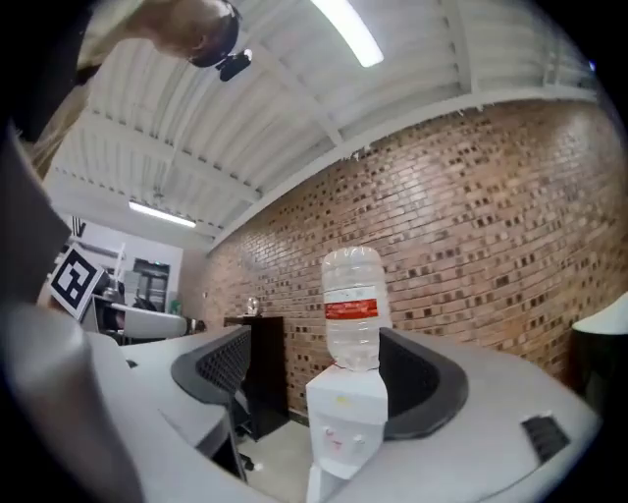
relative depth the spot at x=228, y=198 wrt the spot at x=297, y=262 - 3 feet
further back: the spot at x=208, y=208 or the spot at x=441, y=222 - The spot at x=208, y=208
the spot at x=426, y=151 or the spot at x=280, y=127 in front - The spot at x=426, y=151
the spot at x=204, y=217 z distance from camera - 9 feet
